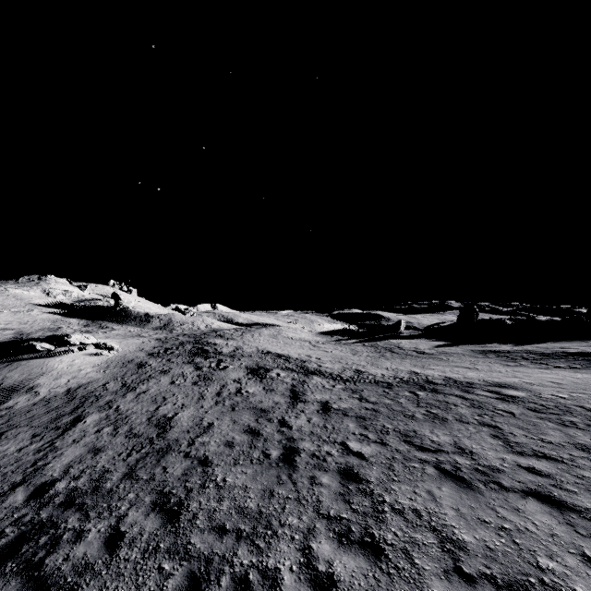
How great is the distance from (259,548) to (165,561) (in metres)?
1.61

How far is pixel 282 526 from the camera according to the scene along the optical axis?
223 inches

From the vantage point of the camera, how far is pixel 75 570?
5035 millimetres

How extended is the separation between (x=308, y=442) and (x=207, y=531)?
13.6 ft

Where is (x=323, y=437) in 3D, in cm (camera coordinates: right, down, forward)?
(92, 462, 964)

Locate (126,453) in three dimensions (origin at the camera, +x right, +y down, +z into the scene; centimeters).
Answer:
(-543, 507, 947)

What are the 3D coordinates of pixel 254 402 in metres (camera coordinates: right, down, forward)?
(-1.90, 4.94, 13.70)

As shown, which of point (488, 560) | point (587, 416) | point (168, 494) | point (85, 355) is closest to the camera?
point (488, 560)

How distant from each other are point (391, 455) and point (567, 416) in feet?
23.8

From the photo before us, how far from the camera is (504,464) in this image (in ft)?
24.3

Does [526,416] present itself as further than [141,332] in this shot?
No

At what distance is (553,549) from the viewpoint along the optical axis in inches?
188

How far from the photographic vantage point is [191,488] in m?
7.22

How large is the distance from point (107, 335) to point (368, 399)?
37.7 meters

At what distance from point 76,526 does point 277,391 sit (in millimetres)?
9907

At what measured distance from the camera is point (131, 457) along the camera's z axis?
9172 millimetres

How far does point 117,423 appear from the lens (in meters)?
12.2

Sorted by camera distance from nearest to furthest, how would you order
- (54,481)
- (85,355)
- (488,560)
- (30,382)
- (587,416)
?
(488,560) → (54,481) → (587,416) → (30,382) → (85,355)

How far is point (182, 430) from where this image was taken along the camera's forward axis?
1102 cm

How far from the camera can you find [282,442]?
939 cm

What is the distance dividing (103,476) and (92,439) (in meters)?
3.43

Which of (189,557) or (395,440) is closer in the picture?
(189,557)

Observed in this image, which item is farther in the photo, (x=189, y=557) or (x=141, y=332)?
(x=141, y=332)
